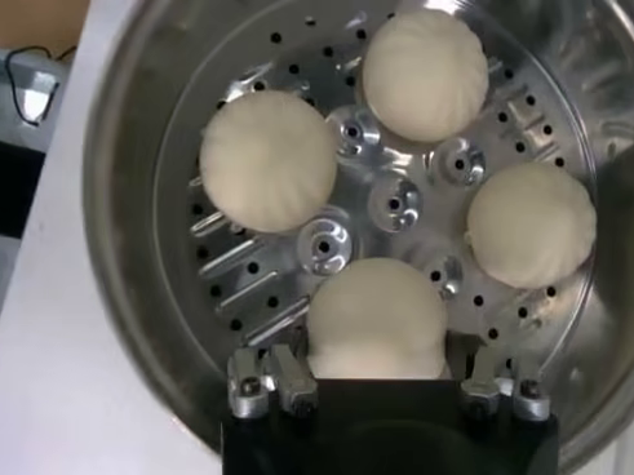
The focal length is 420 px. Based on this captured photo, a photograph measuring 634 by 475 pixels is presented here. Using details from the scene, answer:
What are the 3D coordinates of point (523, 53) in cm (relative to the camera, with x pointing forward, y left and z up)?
(25.6, -13.1, 11.6)

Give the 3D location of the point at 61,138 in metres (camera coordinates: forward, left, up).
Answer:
(0.399, 0.227, 0.088)

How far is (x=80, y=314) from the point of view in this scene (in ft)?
1.267

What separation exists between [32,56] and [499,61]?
95.8 centimetres

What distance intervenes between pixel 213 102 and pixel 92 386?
0.279m

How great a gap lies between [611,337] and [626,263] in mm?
41

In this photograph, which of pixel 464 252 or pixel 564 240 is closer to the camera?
pixel 564 240

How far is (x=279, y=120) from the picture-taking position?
21.2cm

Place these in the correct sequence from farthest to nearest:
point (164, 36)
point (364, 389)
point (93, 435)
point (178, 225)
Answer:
point (93, 435) → point (178, 225) → point (164, 36) → point (364, 389)

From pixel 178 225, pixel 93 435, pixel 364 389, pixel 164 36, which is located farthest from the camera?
pixel 93 435

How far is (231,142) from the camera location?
209 millimetres

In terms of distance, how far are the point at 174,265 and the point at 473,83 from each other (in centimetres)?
19.1

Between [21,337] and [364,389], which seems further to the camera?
[21,337]

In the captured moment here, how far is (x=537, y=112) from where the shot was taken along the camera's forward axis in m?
0.255

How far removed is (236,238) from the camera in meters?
0.250

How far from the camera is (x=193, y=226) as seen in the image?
0.247 metres

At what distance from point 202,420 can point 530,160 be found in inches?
9.24

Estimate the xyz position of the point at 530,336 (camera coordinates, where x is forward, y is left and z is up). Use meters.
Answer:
(0.249, -0.131, -0.061)

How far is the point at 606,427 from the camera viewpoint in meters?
0.182

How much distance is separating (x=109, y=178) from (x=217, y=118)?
6.2 centimetres

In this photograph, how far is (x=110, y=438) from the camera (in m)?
0.380

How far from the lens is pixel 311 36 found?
262mm
